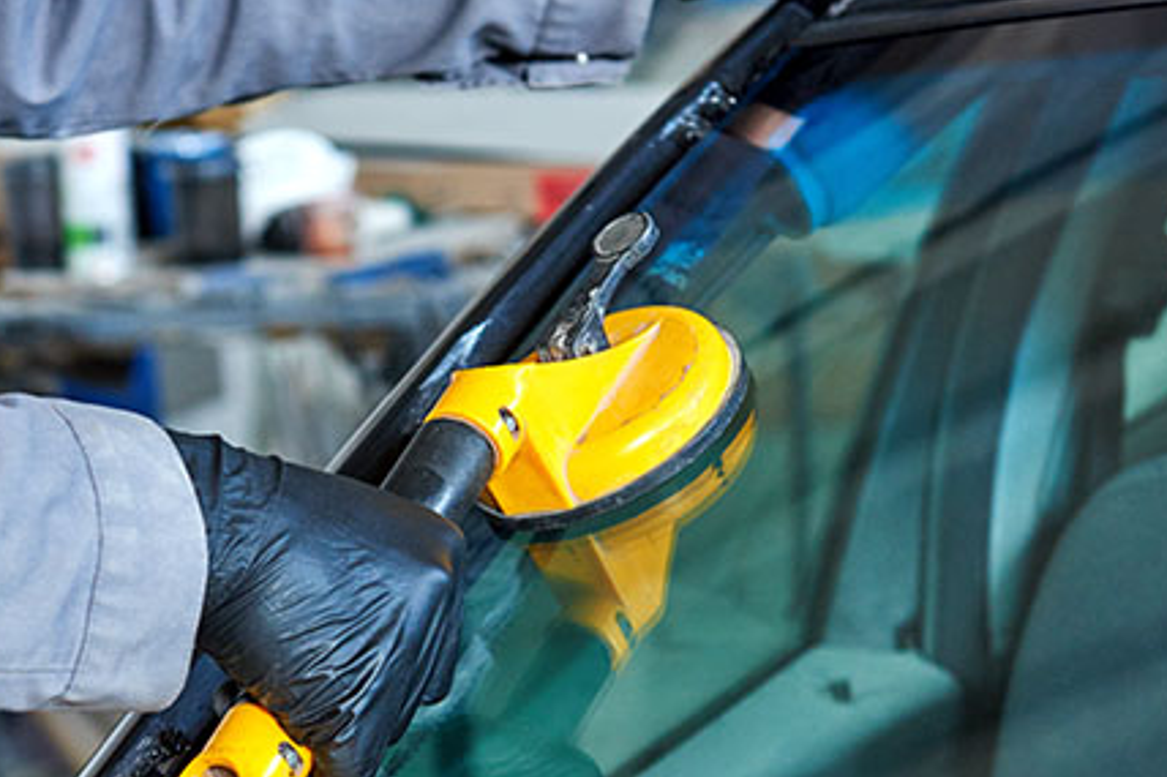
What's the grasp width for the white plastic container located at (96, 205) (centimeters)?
7.2
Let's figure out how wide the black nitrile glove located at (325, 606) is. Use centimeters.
10.8
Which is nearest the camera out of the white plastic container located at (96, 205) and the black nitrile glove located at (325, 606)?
black nitrile glove
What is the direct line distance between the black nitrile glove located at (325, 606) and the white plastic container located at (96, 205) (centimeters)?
182.5
